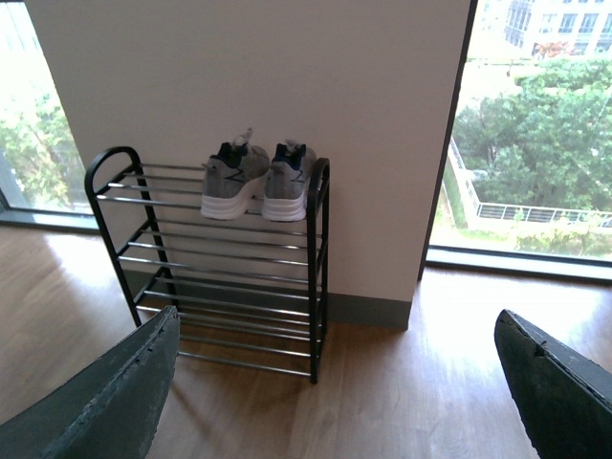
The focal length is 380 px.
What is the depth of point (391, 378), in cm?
94.4
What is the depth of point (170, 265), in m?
0.976
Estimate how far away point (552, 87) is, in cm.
101.4
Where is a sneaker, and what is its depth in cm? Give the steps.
Position in the image: (234, 177)
Opposite edges: (201, 212), (260, 147)
Span in pixels = sqrt((260 - 201)^2 + (212 - 147)^2) = 88 px
Physical span: about 16.4 cm
Depth = focal length * physical span / span in pixels = 380 * 16.4 / 88 = 70.8 cm
